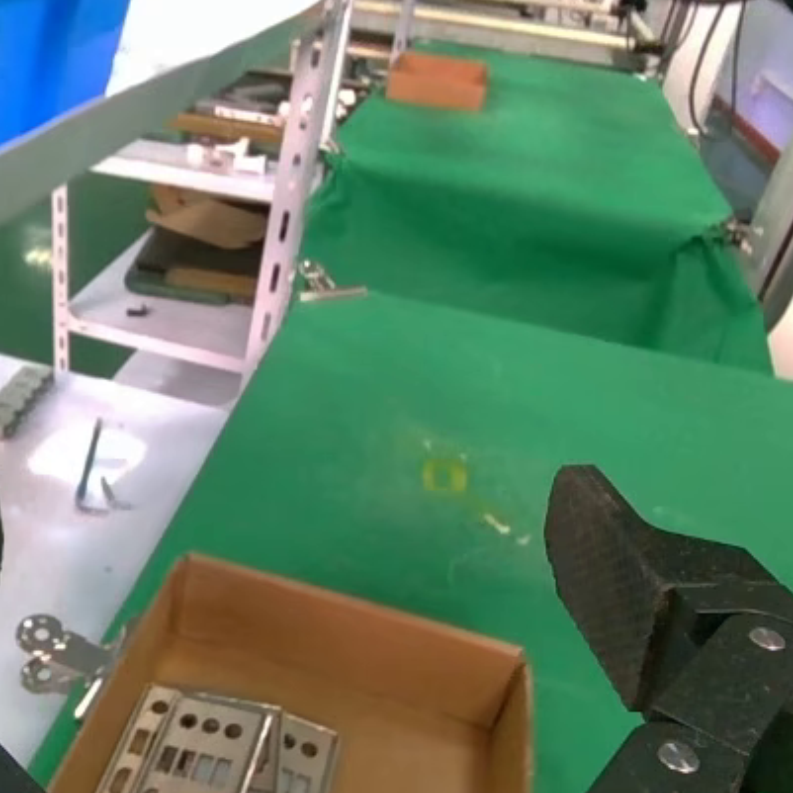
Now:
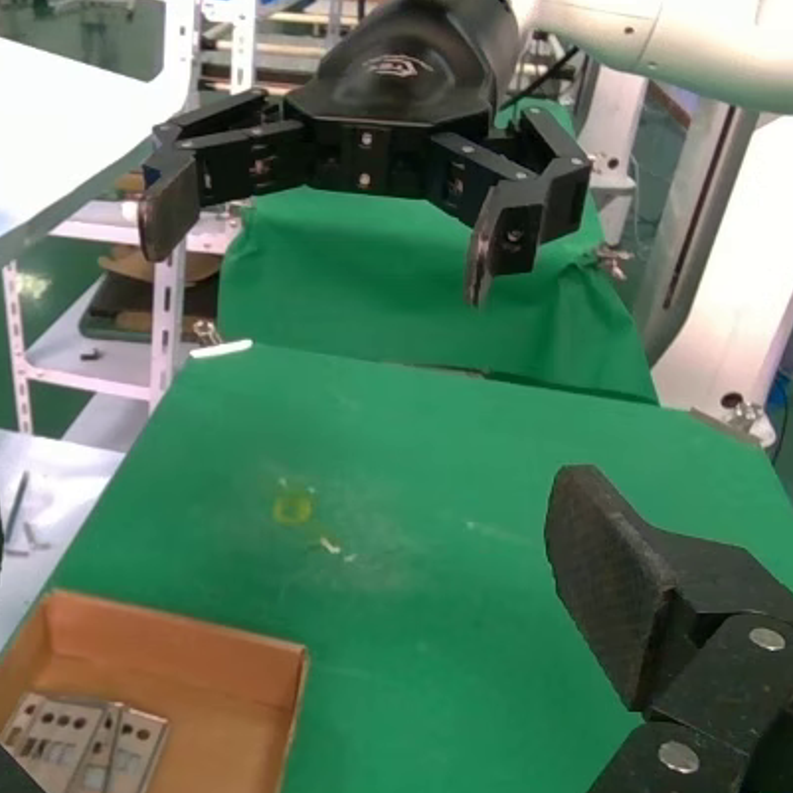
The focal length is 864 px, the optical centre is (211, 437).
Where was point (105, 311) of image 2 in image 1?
[154, 266]
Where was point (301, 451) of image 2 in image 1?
[443, 412]
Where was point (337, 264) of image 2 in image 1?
[431, 221]
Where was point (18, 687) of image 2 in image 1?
[142, 676]
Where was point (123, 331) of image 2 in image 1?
[173, 288]
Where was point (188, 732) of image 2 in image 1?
[363, 750]
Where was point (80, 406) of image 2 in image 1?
[116, 367]
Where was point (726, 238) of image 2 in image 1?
out of view
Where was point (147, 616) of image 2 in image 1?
[312, 594]
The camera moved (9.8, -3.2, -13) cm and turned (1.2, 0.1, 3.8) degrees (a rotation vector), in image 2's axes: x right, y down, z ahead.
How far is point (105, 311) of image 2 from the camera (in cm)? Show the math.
In image 1: (154, 266)
Lens distortion: small
Without the rotation = (154, 266) rotated by (-1.2, -0.1, -3.8) degrees = (142, 289)
Disparity in x = 142 - 105 = 37 px
Pixels from centre = 142 - 211 = -69 px
Depth = (focal length × move right - pixels from centre × move ahead) / disparity = (864 × 9.8 - (-69) × (-13)) / 37 = (8467.2 - 897) / 37 = 7570.2 / 37 = 204.6 cm
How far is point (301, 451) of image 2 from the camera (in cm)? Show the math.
In image 1: (443, 412)
Lens distortion: small
Without the rotation = (443, 412) rotated by (-1.2, -0.1, -3.8) degrees = (440, 415)
Disparity in x = 440 - 301 = 139 px
Pixels from centre = 440 - 211 = 229 px
Depth = (focal length × move right - pixels from centre × move ahead) / disparity = (864 × 9.8 - 229 × (-13)) / 139 = (8467.2 - (-2977)) / 139 = 11444.2 / 139 = 82.3 cm
